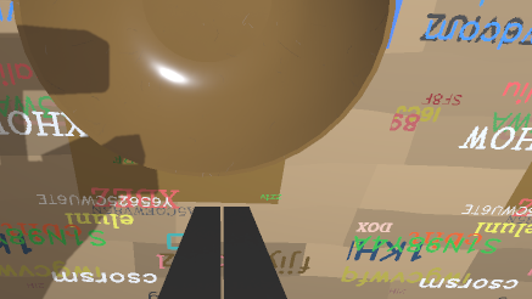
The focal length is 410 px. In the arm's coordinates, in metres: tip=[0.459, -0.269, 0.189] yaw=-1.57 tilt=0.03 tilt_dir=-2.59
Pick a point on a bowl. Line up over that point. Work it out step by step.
Bowl: at (203, 24)
Where the gripper would land: (216, 18)
Offset right in the picture ≈ -0.008 m
Offset up in the picture ≈ -0.004 m
Picture right, in the arm's axes = (cos(yaw), sin(yaw)) = (cos(-1.57), sin(-1.57)) = (0.001, -1.000)
Picture up, in the arm's axes = (-sin(yaw), cos(yaw)) = (1.000, 0.001)
Move = offset right × picture right + offset up × picture up = -0.008 × (0.001, -1.000) + (-0.004) × (1.000, 0.001) = (-0.004, 0.008) m
New position = tip + move = (0.459, -0.269) + (-0.004, 0.008) = (0.455, -0.261) m
Length of the move = √((-0.004)² + 0.008²) = 0.009 m
Lined up before the move (within 0.02 m)? 0.009 < 0.02, so yes
